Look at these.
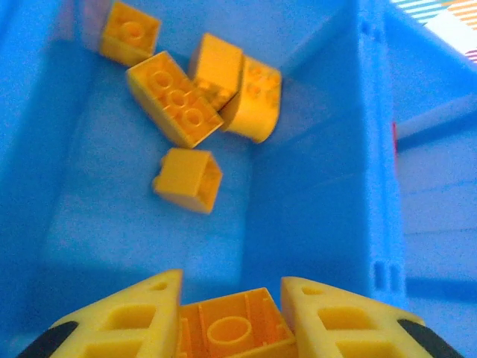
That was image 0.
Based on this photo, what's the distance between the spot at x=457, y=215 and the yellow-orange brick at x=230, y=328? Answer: Roughly 24.3 cm.
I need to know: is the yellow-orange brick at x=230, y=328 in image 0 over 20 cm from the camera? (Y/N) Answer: N
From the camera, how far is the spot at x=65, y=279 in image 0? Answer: 16.2 cm or so.
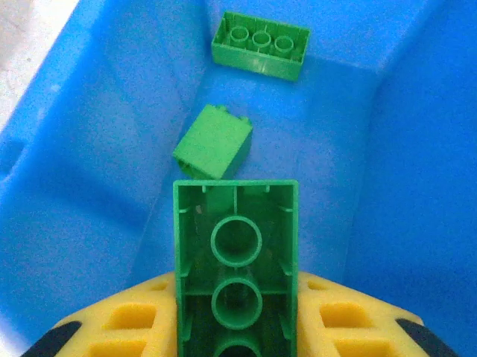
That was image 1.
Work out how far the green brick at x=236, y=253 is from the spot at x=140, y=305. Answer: Approximately 2.7 cm.
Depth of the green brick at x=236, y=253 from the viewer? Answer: 7.8 cm.
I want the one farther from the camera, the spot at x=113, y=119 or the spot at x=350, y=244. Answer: The spot at x=350, y=244 is deeper.
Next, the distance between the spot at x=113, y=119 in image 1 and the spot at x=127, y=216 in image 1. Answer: Estimated: 5.8 cm.
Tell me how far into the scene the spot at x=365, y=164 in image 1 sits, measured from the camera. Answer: Approximately 19.4 cm.
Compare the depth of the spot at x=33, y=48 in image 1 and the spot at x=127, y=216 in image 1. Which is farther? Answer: It would be the spot at x=33, y=48 in image 1.
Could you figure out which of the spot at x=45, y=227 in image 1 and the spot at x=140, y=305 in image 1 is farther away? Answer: The spot at x=45, y=227 in image 1.
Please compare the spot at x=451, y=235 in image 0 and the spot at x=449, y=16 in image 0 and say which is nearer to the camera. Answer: The spot at x=451, y=235 in image 0, it seems.
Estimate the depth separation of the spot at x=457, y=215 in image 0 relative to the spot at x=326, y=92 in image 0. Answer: Depth difference is 5.7 cm.
